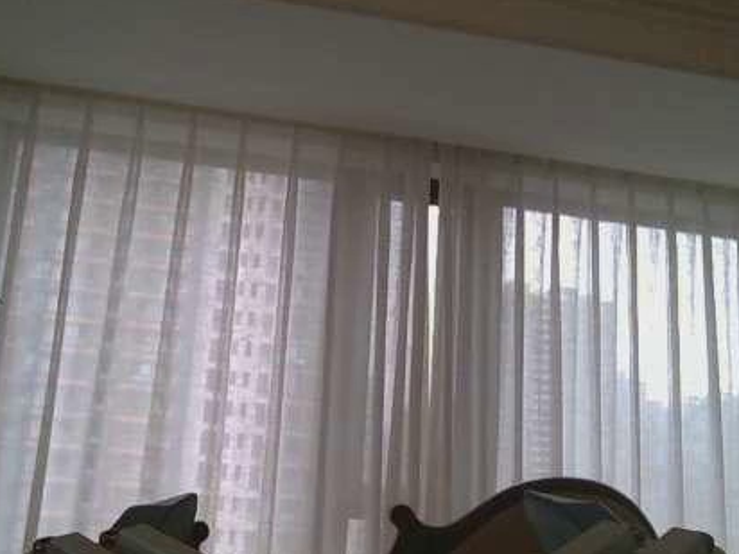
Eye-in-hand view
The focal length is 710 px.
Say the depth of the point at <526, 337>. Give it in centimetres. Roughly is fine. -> Around 283 centimetres
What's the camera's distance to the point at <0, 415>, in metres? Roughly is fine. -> Around 2.27 metres
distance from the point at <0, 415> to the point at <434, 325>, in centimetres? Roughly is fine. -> Around 159 centimetres
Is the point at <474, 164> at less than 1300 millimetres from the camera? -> Nope
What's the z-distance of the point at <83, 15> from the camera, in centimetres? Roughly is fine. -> Around 204 centimetres
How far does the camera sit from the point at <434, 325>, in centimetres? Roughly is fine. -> Around 275 centimetres
